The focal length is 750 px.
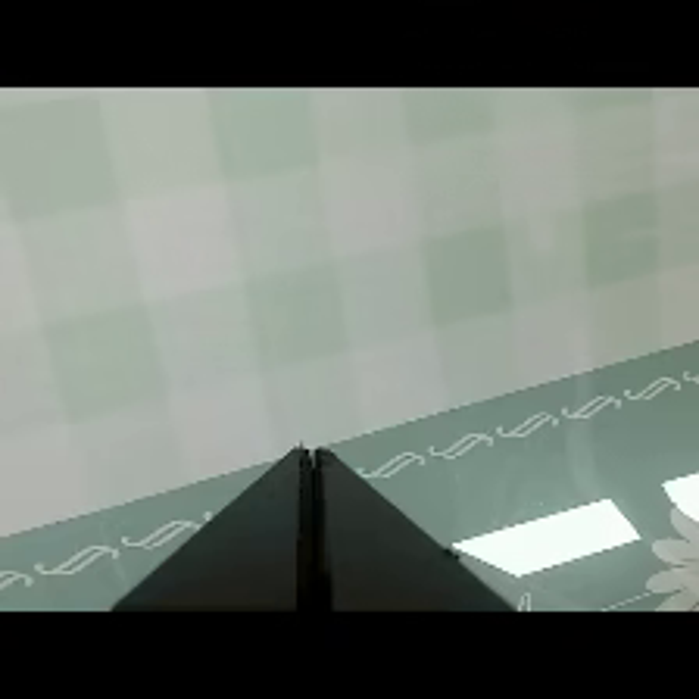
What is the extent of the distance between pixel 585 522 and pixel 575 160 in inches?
7.05

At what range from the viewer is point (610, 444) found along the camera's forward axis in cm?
37.4

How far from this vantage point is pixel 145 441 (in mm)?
305

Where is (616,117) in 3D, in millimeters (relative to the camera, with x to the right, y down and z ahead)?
(129, -108, 332)

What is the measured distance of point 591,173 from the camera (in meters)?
0.34

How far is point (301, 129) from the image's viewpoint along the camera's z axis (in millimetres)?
293

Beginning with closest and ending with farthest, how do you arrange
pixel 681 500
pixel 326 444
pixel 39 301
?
pixel 39 301 → pixel 326 444 → pixel 681 500

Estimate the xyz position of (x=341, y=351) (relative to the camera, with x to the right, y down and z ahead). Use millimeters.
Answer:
(7, -4, 321)

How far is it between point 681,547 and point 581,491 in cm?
7.7

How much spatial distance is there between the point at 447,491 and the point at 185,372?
0.14 meters

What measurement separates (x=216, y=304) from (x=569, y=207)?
0.16 m

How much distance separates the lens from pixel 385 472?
1.119 ft

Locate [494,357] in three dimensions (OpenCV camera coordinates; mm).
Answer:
(77, -2, 343)

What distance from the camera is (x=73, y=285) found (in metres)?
0.28

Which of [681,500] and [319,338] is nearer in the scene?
[319,338]

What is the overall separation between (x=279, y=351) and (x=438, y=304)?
0.07 meters

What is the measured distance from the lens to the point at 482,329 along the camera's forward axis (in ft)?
1.11

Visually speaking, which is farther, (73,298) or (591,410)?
(591,410)

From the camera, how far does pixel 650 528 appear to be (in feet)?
1.29

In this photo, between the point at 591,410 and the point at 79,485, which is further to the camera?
the point at 591,410

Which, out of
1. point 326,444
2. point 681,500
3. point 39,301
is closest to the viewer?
point 39,301

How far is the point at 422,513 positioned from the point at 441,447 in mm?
33

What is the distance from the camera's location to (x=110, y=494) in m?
0.31
